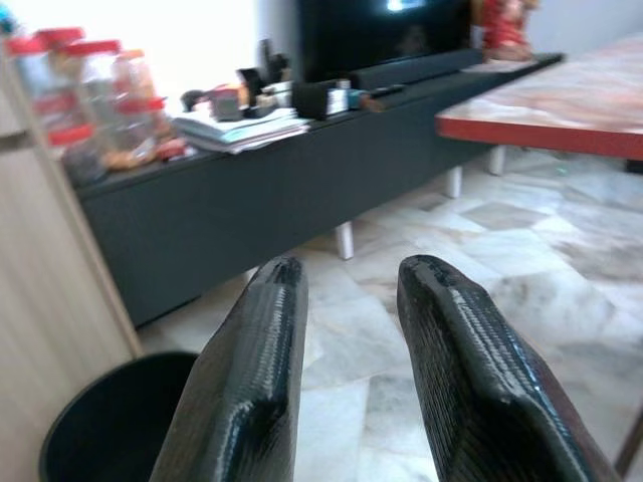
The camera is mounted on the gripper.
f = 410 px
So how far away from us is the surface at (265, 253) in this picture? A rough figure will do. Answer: Its depth is about 119 cm.
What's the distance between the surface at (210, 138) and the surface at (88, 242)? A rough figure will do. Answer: Roughly 42 cm in a straight line.
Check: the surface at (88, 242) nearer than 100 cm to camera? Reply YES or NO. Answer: YES.
